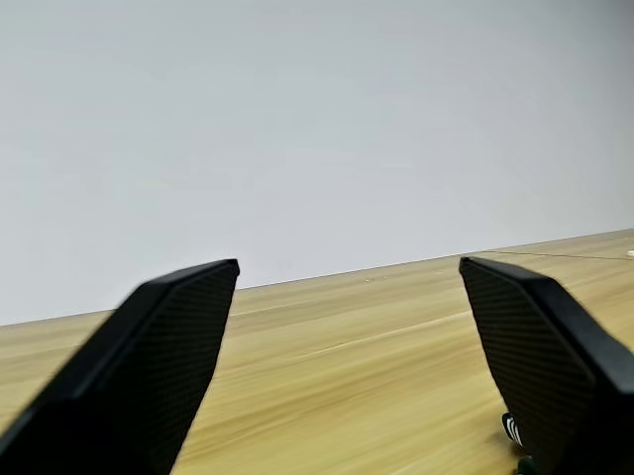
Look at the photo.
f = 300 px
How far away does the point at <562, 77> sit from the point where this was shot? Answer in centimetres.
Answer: 86.2 centimetres
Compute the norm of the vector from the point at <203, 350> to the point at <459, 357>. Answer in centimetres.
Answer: 31.1 centimetres
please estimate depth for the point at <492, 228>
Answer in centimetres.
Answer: 83.2 centimetres
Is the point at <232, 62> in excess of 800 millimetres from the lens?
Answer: no
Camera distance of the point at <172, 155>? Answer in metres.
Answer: 0.554 metres
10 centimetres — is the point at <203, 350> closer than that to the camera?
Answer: yes
